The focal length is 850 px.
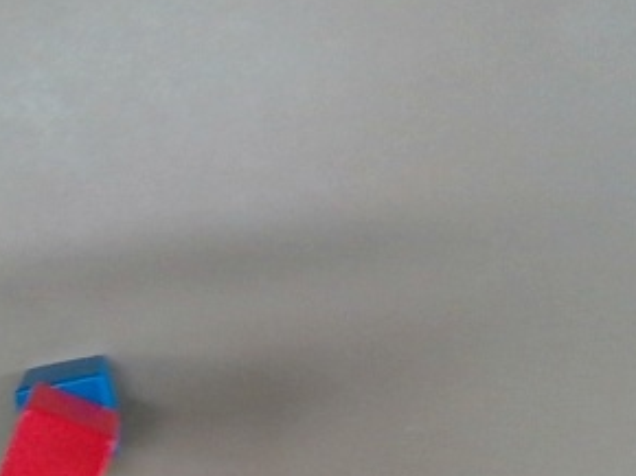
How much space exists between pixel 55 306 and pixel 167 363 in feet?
0.250

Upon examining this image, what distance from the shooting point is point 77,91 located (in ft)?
1.591

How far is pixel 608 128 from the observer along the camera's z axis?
0.552 meters

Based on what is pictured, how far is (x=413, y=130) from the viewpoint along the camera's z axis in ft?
1.730

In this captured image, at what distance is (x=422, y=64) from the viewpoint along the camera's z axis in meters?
0.525

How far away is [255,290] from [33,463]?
0.173 metres

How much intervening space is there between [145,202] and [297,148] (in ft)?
0.313

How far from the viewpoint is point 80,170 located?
489 mm

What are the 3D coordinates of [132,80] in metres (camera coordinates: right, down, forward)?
(-0.108, -0.091, 0.491)

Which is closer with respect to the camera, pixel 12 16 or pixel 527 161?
pixel 12 16

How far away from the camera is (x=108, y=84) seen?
488 millimetres

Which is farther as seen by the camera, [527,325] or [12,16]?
[527,325]

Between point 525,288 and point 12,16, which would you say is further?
point 525,288

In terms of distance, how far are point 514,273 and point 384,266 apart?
0.082m

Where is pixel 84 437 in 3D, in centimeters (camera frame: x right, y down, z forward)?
(-11.6, 10.0, 40.7)

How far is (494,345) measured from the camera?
1.806ft

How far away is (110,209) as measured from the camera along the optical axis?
0.494 meters

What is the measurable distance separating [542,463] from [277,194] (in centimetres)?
24.8

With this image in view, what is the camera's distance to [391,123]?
1.719ft

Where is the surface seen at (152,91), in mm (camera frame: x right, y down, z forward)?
(-97, -85, 494)

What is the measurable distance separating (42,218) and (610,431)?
1.267 ft
